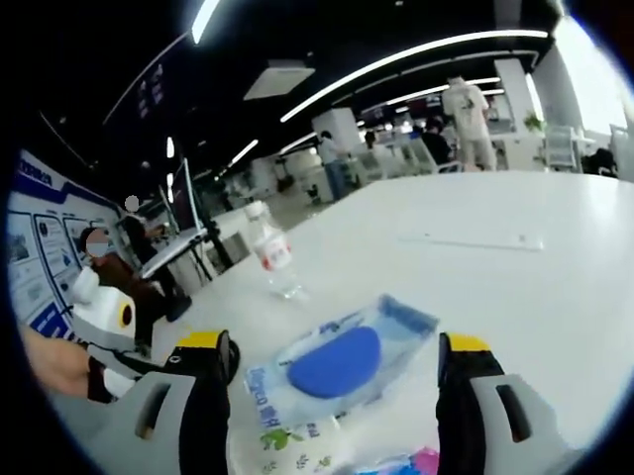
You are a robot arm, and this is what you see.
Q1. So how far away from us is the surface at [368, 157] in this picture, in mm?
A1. about 2906 mm

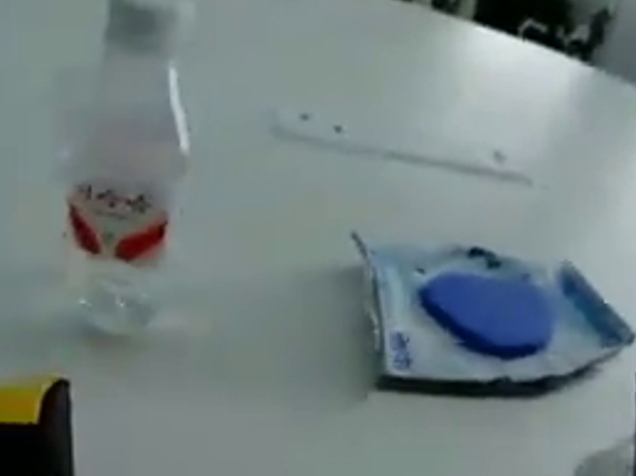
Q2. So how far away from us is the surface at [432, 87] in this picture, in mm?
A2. about 668 mm

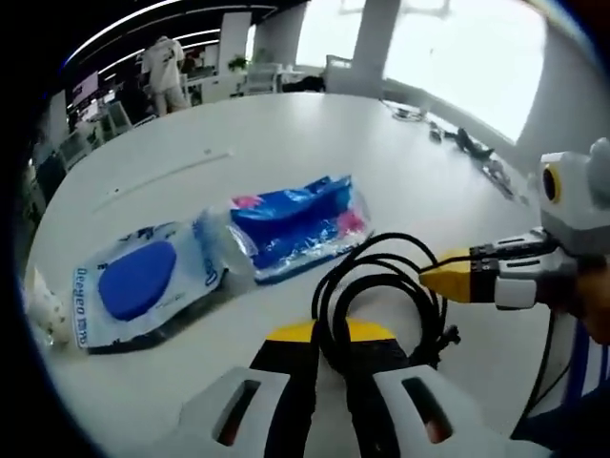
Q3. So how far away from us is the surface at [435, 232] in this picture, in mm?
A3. about 246 mm

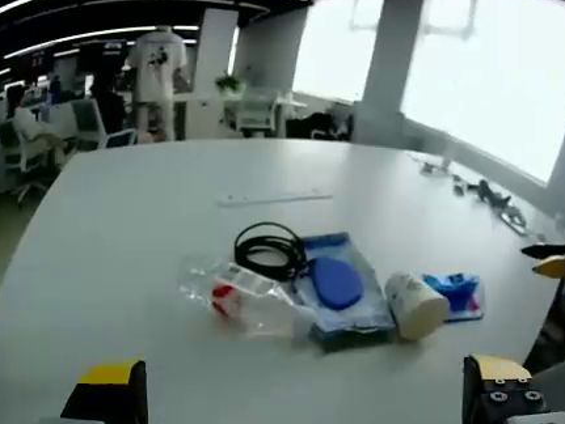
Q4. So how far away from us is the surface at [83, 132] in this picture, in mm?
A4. about 1917 mm

